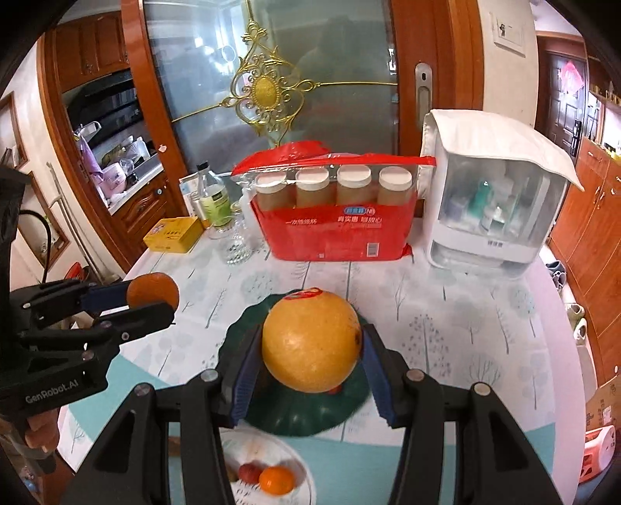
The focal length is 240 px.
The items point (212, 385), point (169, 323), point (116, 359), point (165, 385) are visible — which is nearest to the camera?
point (212, 385)

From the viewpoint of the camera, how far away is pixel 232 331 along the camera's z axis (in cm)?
36.9

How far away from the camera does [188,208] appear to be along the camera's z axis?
0.644 meters

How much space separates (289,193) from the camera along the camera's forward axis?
380 millimetres

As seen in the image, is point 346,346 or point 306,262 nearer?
point 346,346

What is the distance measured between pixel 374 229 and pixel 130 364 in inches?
21.90

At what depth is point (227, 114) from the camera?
488 millimetres

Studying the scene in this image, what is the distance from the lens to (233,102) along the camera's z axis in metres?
0.459

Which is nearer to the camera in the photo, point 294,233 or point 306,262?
point 294,233

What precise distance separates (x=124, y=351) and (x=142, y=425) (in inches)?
20.04

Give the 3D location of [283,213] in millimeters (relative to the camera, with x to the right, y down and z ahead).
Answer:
(-47, -90, 387)

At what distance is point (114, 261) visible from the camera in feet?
3.611

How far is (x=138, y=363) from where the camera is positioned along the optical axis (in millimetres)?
357

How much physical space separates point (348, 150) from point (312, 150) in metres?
0.219

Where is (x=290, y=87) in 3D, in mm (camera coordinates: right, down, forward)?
(-47, -401, 416)

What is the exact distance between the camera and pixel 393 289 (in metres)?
0.416

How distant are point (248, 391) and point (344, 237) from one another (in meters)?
0.365
